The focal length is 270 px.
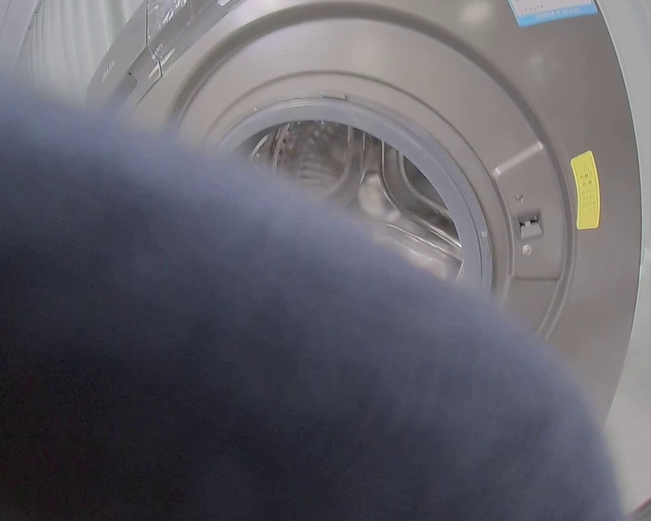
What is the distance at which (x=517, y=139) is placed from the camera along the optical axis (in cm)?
14.7

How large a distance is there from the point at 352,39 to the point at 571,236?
0.731ft

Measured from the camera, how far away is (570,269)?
0.164 meters

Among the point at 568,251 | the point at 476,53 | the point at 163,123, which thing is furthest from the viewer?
the point at 163,123

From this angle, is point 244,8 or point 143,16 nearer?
point 244,8

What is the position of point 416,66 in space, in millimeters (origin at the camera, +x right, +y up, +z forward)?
(63, 135, 153)

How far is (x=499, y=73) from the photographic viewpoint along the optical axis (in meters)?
0.130

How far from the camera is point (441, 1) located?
11.9 cm

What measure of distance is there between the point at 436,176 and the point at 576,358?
22.5 centimetres

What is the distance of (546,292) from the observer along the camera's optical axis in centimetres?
18.1

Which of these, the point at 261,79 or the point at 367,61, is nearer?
the point at 367,61

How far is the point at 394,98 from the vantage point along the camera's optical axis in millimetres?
171

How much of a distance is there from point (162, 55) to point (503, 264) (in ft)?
1.263

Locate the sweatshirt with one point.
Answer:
(207,375)

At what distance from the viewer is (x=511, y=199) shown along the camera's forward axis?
6.61 inches

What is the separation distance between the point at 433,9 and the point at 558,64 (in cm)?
9.3

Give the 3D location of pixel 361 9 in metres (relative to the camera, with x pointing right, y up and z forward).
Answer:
(0.023, 0.179, 0.142)

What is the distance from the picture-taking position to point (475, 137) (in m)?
0.161
